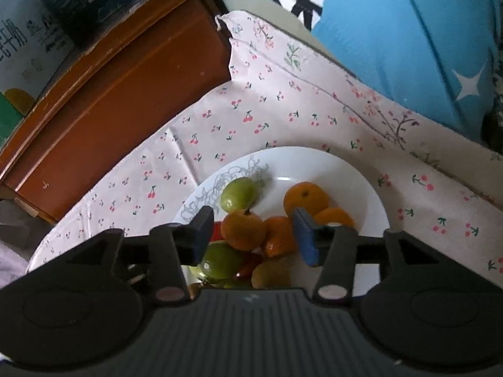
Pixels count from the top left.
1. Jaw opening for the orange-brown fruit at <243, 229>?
That'd be about 1.2 inches.
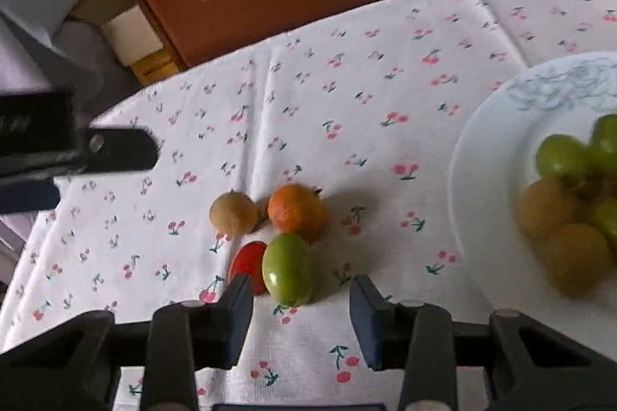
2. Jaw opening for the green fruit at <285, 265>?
That'd be about 1.0 inches.
